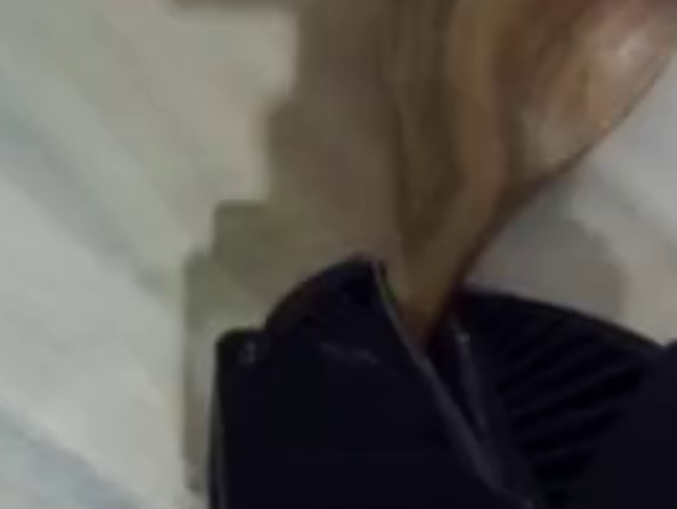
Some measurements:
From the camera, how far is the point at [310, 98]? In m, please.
0.22 m
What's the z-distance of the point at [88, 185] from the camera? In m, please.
0.22 m
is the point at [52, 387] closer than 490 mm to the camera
Yep
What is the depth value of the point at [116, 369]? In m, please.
0.23 m
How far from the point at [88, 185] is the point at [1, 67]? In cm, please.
3 cm
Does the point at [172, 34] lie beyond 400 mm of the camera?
Nope
